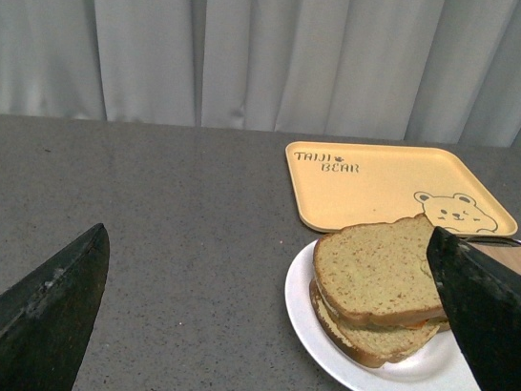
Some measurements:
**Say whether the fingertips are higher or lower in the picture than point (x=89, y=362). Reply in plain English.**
In the picture, the fingertips appear higher than point (x=89, y=362).

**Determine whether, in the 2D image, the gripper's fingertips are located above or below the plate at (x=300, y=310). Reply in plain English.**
The gripper's fingertips appear above the plate at (x=300, y=310) in the 2D image.

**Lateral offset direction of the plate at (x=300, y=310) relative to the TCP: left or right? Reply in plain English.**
The plate at (x=300, y=310)? right.

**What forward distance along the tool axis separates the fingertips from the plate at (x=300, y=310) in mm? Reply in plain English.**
That'd be 176 millimeters.

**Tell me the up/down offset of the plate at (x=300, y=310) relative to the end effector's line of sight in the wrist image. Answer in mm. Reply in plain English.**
Shift 239 millimeters down to line up.

